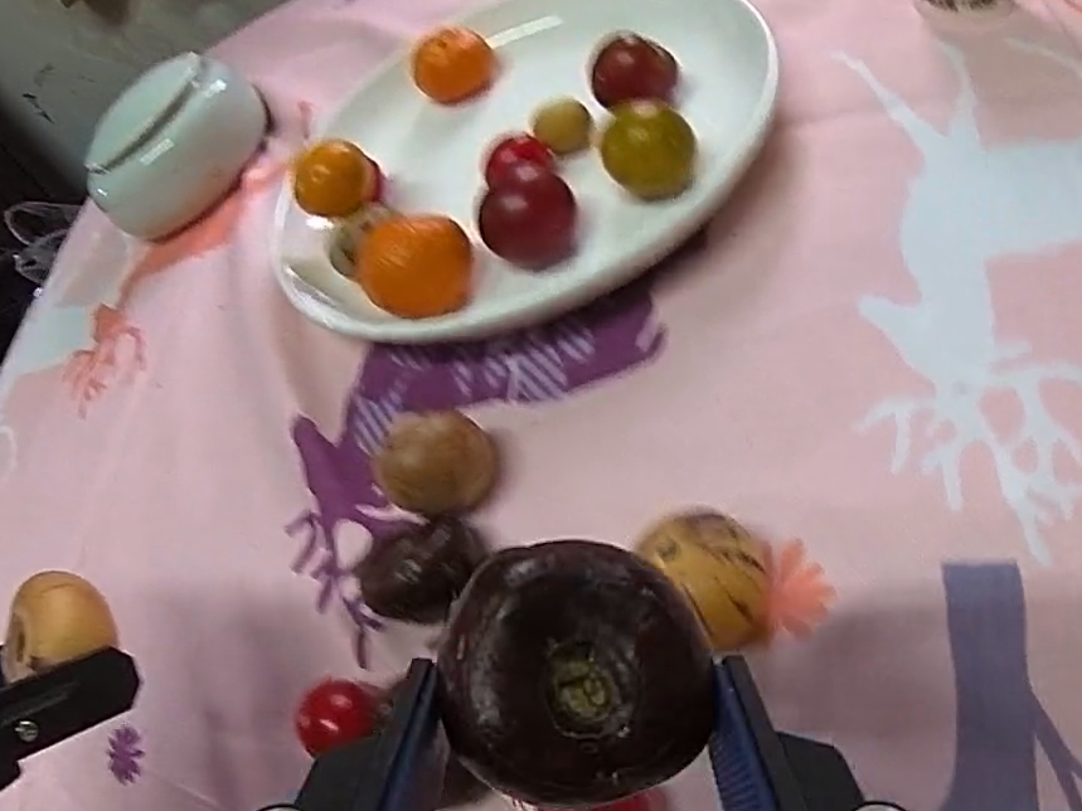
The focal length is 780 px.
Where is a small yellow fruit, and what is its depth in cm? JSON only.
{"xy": [716, 562], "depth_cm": 20.3}
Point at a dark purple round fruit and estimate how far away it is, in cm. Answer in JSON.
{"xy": [576, 664], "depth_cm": 11.1}
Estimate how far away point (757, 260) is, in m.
0.280
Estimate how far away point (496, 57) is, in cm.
39.1
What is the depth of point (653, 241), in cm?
26.0
